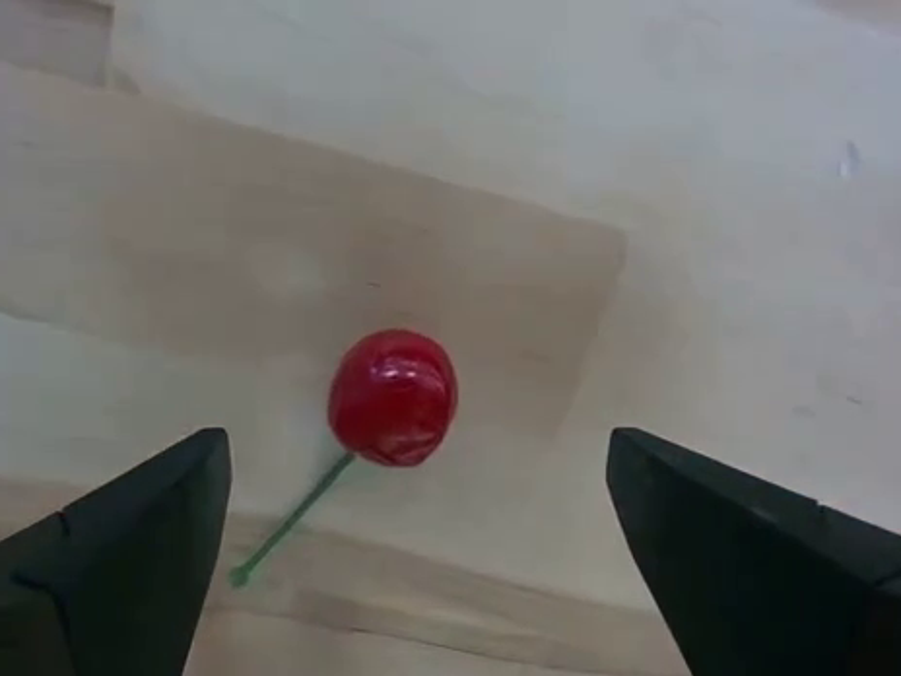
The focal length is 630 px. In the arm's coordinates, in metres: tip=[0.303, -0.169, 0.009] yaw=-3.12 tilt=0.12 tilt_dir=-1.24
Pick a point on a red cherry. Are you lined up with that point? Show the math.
Red cherry: at (395, 385)
Spot straight below the gripper: (439, 453)
Gap right in the picture: about -0.008 m
Gap up in the picture: about 0.013 m
Picture right, in the arm's axes = (cos(yaw), sin(yaw)) = (cos(-3.12), sin(-3.12)) = (-1.000, -0.022)
Picture up, in the arm's axes = (-sin(yaw), cos(yaw)) = (0.022, -1.000)
Move = gap right * picture right + gap up * picture up = -0.008 * (-1.000, -0.022) + 0.013 * (0.022, -1.000) = (0.008, -0.013) m
Goal = tip + move = (0.303, -0.169) + (0.008, -0.013) = (0.311, -0.182) m
Length of the move = sqrt(0.008^2 + (-0.013)^2) = 0.015 m
Lined up (within 0.02 m)? 0.015 < 0.02, so yes
